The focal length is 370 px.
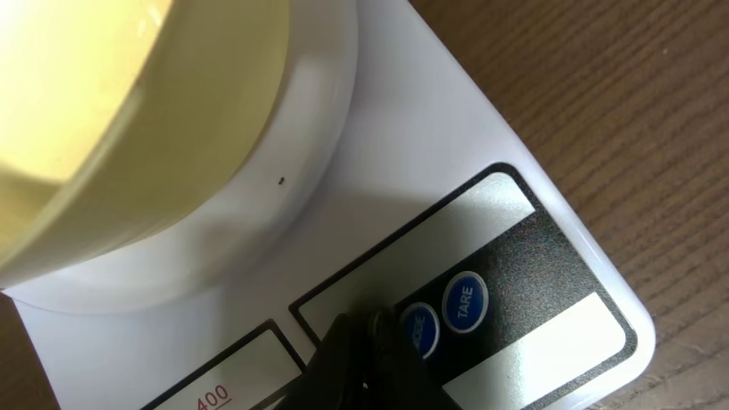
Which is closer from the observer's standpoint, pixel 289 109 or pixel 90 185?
pixel 90 185

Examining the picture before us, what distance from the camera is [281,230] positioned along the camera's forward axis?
97 mm

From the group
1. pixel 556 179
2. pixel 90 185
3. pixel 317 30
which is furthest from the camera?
pixel 556 179

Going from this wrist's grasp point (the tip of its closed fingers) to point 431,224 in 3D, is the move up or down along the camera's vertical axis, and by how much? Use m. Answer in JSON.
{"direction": "up", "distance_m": 0.029}

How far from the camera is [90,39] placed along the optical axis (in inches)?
3.66

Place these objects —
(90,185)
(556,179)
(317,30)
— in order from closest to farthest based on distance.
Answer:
(90,185) → (317,30) → (556,179)

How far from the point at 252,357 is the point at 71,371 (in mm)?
59

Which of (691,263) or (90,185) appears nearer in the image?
(90,185)

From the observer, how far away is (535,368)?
3.54 inches

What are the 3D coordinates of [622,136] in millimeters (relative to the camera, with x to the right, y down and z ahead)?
(72, -20, 104)

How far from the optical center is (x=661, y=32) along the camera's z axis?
0.342 ft

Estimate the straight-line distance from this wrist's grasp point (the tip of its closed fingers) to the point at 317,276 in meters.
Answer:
0.020

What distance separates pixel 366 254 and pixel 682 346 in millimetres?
88

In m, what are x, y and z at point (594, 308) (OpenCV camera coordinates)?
(0.054, 0.025, 0.088)

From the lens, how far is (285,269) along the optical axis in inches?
3.86

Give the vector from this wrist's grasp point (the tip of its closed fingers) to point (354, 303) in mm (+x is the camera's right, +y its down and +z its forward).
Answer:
(-2, -8, 0)

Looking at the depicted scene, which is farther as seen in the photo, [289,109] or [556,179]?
[556,179]

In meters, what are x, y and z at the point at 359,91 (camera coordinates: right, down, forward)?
(-0.002, -0.030, 0.096)

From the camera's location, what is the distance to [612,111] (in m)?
0.105

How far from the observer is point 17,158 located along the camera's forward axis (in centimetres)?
9.5

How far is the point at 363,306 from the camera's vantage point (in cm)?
9.5

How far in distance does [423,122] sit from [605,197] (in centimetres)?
5.7

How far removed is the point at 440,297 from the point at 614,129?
0.230 feet

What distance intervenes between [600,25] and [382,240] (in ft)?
0.298

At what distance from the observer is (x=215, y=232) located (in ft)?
0.296

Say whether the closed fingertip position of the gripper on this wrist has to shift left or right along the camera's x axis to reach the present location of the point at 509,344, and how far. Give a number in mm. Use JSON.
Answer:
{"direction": "right", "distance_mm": 36}

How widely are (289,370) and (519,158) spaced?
8.0cm
